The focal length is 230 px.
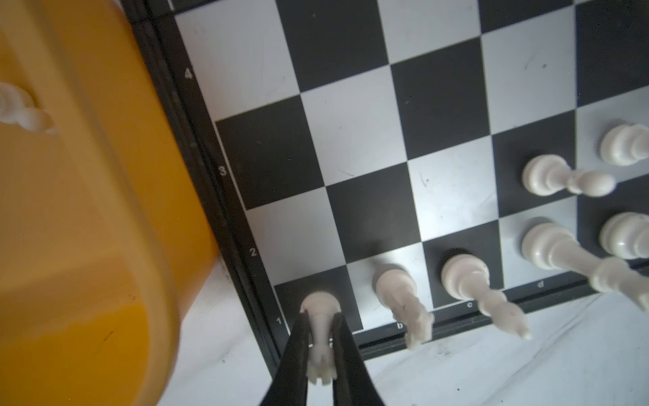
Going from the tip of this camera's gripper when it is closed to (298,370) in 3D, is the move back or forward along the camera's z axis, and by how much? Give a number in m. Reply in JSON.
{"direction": "back", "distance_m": 0.029}

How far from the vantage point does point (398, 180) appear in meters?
0.097

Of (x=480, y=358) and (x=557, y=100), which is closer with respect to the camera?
(x=557, y=100)

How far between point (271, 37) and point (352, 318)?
119 millimetres

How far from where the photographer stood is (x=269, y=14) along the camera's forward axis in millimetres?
82

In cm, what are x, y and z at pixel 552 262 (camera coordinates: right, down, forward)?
(9.8, 2.6, 9.6)

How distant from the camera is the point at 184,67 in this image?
0.085 metres

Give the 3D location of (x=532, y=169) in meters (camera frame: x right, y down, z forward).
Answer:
(0.087, -0.011, 0.094)

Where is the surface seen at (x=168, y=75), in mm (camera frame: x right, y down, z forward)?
(-57, -42, 84)

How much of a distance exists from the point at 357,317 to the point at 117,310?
0.125 meters

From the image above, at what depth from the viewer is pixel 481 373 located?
0.150 meters

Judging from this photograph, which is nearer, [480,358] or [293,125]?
[293,125]

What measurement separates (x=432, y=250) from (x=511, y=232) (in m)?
0.037

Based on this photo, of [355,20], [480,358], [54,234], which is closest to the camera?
[355,20]

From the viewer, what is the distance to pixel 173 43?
8.3 centimetres

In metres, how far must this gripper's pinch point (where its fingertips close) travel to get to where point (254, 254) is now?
0.041

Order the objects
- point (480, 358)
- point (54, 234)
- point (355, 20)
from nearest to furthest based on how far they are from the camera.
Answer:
point (355, 20)
point (54, 234)
point (480, 358)

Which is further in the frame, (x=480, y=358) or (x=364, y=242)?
(x=480, y=358)

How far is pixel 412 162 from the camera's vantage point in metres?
0.096

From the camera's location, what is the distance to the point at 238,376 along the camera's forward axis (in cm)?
14.1

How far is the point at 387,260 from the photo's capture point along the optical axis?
105 millimetres

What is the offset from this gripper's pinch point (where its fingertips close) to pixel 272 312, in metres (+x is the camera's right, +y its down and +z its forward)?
(-0.023, 0.000, 0.015)

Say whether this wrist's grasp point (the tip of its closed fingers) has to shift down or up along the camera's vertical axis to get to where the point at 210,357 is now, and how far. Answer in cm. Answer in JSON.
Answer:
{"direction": "down", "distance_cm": 3.9}

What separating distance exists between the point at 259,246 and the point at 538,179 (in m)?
0.120

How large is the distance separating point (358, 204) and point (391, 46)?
59mm

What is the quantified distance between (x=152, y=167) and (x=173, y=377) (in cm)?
13.8

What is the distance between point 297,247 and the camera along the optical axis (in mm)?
102
